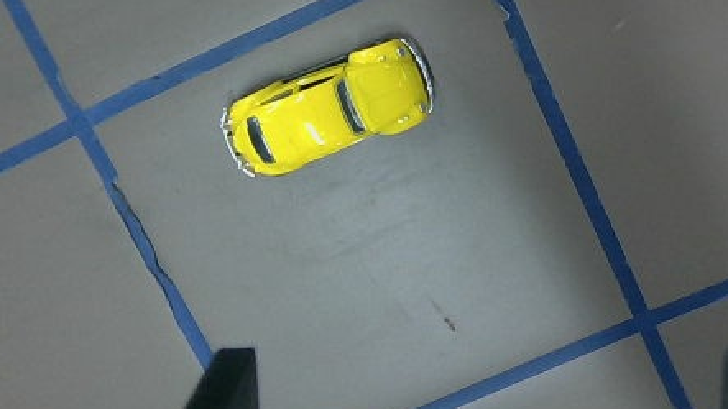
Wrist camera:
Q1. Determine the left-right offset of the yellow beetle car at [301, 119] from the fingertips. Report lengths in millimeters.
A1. 76 left

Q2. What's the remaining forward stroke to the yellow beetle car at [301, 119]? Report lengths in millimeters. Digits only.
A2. 225

